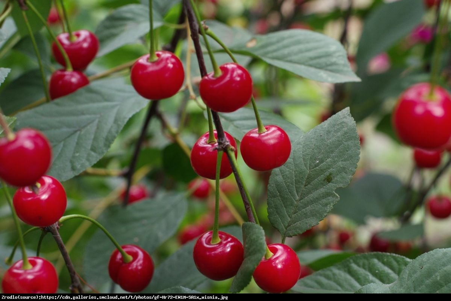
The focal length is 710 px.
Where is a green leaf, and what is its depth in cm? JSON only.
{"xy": [313, 175], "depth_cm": 28.9}
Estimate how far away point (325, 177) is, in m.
0.28
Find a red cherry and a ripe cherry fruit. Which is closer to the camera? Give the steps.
Red cherry: pixel (227, 88), depth: about 25.7 cm
Ripe cherry fruit: pixel (158, 76), depth: about 28.7 cm
Comparison: 25.7 < 28.7
Answer: red cherry
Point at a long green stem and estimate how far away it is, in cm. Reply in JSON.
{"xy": [217, 200], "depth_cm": 25.6}
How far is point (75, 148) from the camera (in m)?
0.32
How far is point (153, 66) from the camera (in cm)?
28.8
